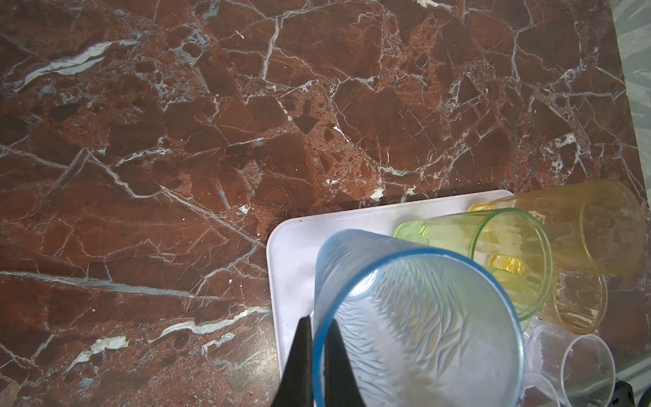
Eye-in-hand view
**Question:** Could you check if point (90,177) is closer to the camera than 400mm? Answer yes or no.
**Answer:** Yes.

**Question:** Is point (262,305) in excess of 700mm from the lens? Answer yes or no.
**Answer:** No.

**Question:** Give the depth of point (480,90) relative to the camera. (Unit: millimeters) Number only.
**Answer:** 364

**Question:** What's the camera's distance to point (391,115), in millimeters? Number only.
**Answer:** 325

